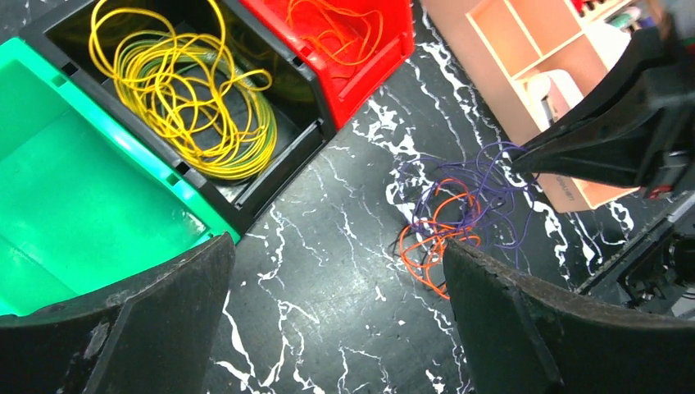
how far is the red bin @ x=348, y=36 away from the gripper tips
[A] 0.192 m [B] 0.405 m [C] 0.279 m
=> C
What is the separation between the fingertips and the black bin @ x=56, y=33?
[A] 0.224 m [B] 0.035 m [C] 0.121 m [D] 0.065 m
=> A
